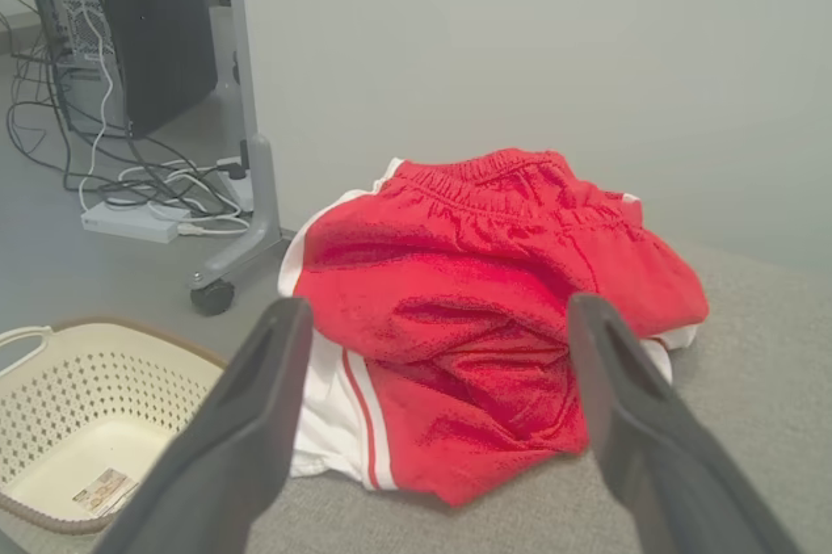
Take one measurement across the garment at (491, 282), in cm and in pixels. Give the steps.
Physical size ≈ 17.2 cm
Opposite edges: (483, 157), (506, 479)
Size in pixels = √((506 − 483)² + (479 − 157)²) = 323 px
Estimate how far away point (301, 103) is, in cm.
97.6
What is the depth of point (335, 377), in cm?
31.4
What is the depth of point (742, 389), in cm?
34.7
